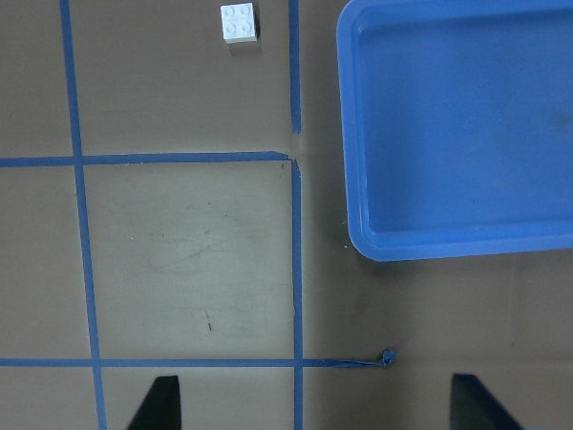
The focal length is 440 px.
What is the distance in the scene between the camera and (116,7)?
460 mm

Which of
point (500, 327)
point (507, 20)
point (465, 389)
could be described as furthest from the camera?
point (500, 327)

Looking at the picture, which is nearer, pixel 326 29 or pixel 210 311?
pixel 326 29

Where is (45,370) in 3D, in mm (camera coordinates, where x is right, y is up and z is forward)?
(-288, -185, 523)

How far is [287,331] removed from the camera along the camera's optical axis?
0.506 metres

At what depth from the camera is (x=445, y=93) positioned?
0.460 meters

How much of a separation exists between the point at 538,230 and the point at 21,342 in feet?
1.955

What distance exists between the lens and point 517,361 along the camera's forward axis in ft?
1.649

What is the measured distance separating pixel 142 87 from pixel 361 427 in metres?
0.459

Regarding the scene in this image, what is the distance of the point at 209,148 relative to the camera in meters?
0.478

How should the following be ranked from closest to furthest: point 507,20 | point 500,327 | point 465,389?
point 465,389
point 507,20
point 500,327

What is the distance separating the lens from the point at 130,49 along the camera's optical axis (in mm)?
466

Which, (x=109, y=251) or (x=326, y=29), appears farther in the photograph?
(x=109, y=251)

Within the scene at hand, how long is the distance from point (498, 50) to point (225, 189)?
315mm

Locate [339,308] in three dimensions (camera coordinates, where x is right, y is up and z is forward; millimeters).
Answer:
(60, -105, 500)

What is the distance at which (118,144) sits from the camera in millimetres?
481

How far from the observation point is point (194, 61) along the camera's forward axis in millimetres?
466

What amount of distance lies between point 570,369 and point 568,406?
46 mm

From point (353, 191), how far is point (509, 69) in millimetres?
203

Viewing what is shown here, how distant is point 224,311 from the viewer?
19.88 inches

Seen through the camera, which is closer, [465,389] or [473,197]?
[465,389]

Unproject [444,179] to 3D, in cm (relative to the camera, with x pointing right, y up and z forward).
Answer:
(16.8, 3.8, 47.3)

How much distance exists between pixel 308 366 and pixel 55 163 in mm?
364
